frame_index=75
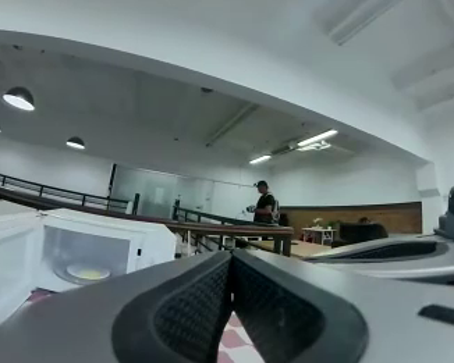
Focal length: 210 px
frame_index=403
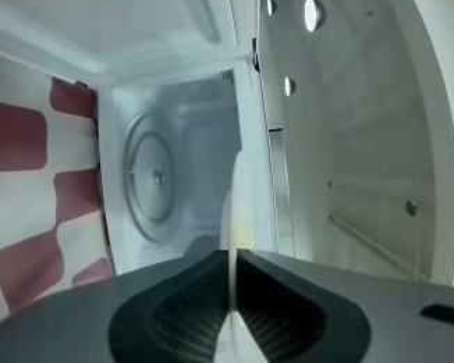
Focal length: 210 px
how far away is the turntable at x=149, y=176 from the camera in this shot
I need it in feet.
1.2 ft
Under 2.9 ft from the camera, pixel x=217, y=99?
yes
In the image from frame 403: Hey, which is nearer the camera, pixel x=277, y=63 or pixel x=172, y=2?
pixel x=172, y=2
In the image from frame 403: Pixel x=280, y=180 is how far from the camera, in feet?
17.3 ft
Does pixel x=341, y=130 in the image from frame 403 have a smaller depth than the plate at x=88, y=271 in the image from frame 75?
no
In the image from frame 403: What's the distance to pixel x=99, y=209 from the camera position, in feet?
1.0 ft
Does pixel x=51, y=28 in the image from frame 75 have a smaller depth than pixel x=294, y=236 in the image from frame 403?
yes
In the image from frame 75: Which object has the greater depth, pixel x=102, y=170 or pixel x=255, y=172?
pixel x=255, y=172
